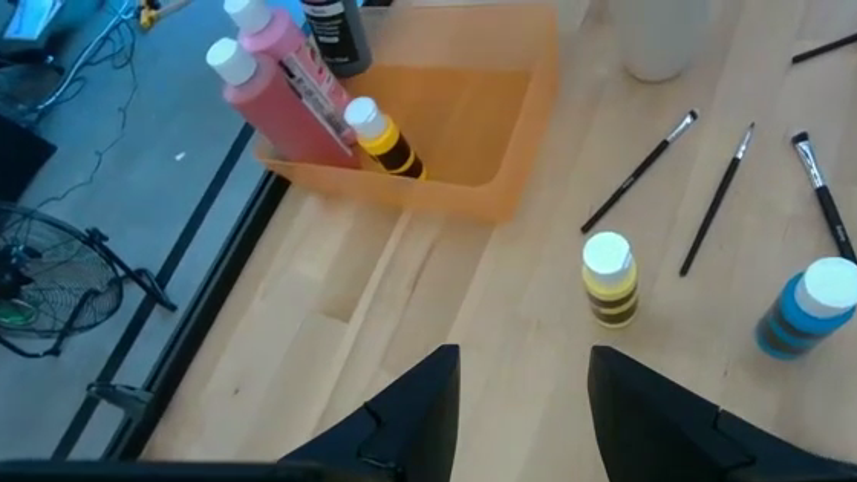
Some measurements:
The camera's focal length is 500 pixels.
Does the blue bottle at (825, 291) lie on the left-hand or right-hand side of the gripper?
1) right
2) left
1)

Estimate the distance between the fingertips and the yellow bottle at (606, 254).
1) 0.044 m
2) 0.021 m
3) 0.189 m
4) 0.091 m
3)

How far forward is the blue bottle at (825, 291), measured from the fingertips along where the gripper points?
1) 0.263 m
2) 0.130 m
2)

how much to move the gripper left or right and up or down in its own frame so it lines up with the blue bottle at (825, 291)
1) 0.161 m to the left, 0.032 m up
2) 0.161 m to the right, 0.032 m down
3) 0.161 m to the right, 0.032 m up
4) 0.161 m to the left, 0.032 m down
2)

